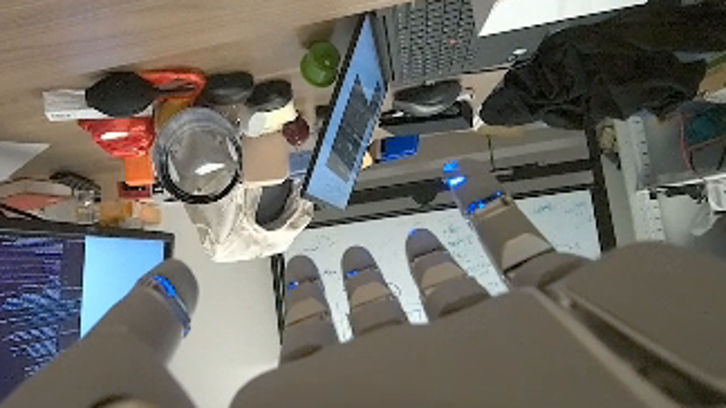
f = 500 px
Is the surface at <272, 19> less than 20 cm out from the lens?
No.
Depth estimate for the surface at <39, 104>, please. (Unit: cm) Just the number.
63.1
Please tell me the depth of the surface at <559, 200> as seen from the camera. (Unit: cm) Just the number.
195.1
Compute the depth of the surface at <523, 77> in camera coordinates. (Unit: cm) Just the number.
138.0
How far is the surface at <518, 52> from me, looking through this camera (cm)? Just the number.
77.7
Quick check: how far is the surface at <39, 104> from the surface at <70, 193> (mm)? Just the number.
590
